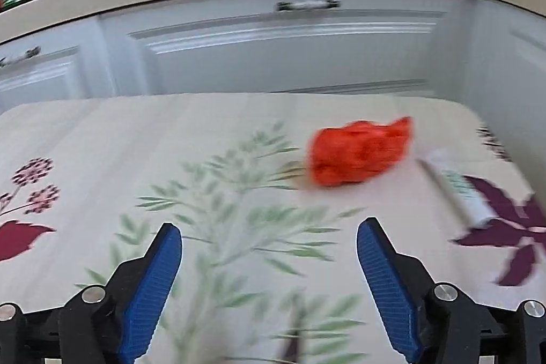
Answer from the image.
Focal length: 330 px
the white tube at 459,191 observed depth (cm) = 22.7
the crumpled red bag at 358,150 observed depth (cm) = 23.9
the flowered tablecloth at 76,150 observed depth (cm) = 33.6
